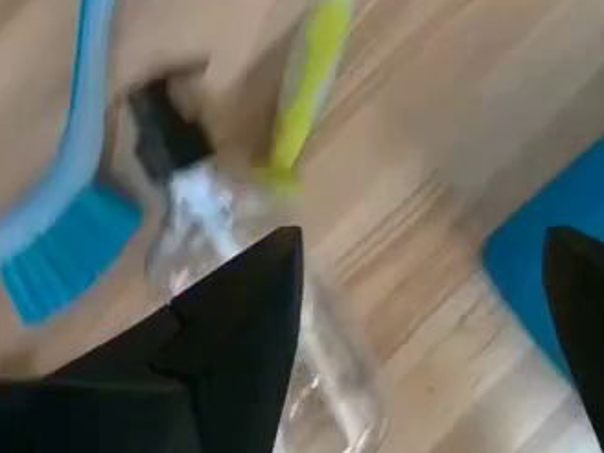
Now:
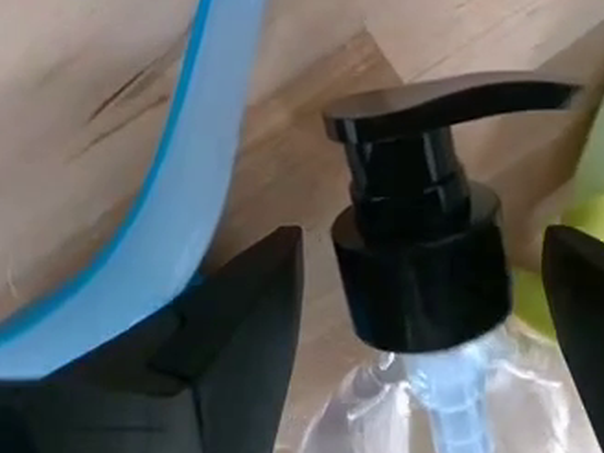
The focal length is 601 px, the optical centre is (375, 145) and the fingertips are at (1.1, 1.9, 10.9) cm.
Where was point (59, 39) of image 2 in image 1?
[26, 71]
